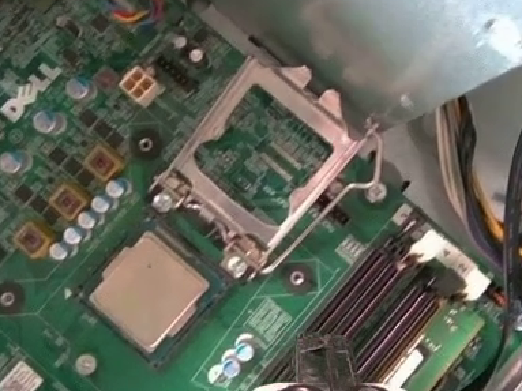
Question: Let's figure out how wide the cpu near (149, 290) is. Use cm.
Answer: 3.4 centimetres

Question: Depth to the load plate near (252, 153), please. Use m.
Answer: 0.206 metres

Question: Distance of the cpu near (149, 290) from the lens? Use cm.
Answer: 19.3 centimetres

